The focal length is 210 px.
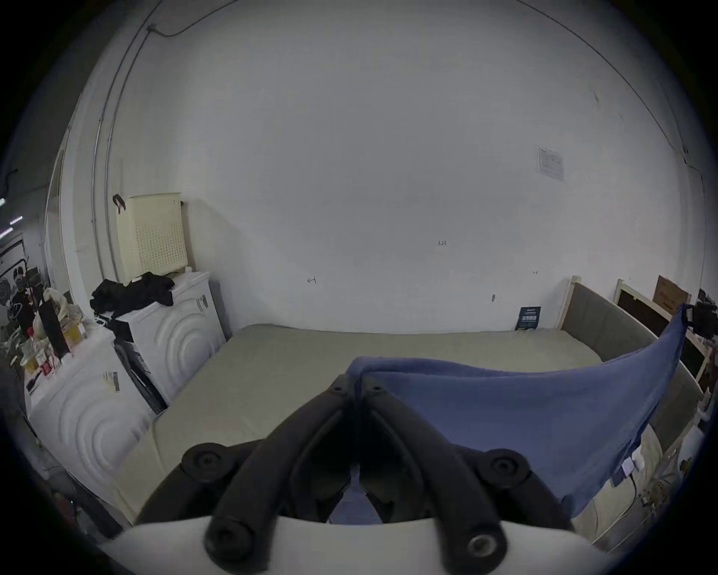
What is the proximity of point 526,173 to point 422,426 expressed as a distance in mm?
1254

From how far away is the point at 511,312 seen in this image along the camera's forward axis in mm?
1023

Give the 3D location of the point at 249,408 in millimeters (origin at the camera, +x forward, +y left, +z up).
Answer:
(596, 380, -416)

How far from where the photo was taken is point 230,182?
0.907 meters

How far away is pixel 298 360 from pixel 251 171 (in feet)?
3.123

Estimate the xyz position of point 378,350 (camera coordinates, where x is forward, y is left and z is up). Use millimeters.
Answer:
(946, -87, -285)

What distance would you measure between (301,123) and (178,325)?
1.116 meters

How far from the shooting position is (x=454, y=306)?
1.039 metres

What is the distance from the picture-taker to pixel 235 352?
2.863 ft

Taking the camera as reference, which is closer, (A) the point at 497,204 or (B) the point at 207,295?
(A) the point at 497,204

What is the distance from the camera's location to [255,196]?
929 millimetres

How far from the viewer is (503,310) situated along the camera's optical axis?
102.4 cm

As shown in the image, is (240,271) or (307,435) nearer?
(307,435)

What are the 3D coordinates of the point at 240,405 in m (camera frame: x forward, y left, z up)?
(0.602, 0.422, -0.415)

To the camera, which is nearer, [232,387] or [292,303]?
[232,387]

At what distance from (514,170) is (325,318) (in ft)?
4.154

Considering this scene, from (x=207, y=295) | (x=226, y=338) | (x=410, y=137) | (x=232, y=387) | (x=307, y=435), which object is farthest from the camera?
(x=226, y=338)

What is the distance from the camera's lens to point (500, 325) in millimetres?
1056

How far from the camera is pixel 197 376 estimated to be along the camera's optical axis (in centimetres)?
69.7

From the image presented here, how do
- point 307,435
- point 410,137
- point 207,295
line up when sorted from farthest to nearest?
1. point 207,295
2. point 410,137
3. point 307,435

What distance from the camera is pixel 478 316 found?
3.434 ft

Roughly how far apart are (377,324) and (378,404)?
1041 millimetres

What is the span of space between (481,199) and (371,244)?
579mm
